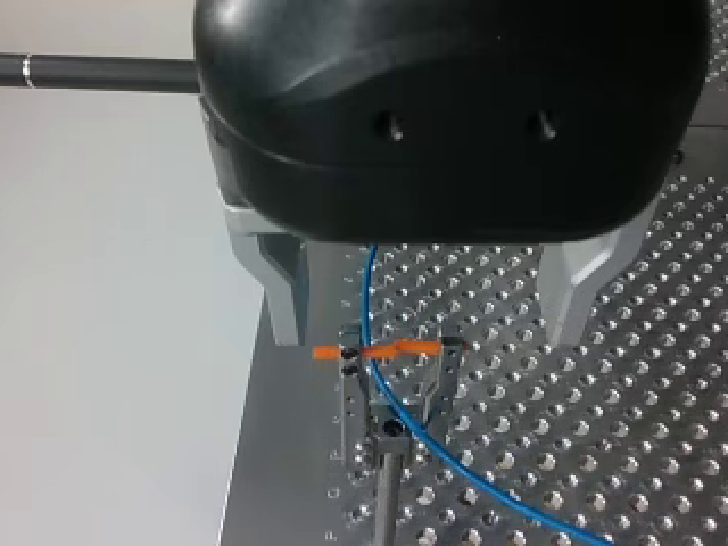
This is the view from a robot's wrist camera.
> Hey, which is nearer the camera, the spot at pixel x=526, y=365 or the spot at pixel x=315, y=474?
The spot at pixel x=315, y=474
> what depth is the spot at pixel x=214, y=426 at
Approximately 0.953 m
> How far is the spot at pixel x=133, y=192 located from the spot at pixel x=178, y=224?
Approximately 0.161 m
